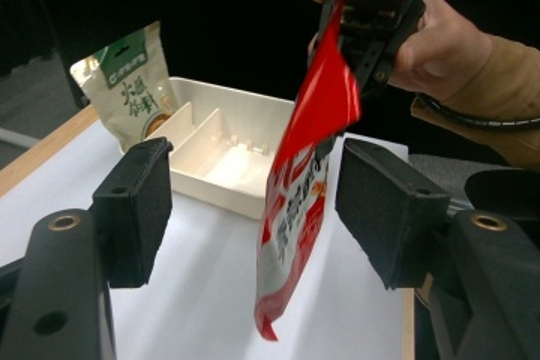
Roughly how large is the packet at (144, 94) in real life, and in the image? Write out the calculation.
True size ~ 12.3 cm
Opposite edges: (112, 44), (163, 122)
Apparent size = sqrt((163 - 112)**2 + (122 - 44)**2) = 93 px
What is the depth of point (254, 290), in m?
0.34
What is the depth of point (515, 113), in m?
0.31
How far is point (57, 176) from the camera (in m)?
0.47
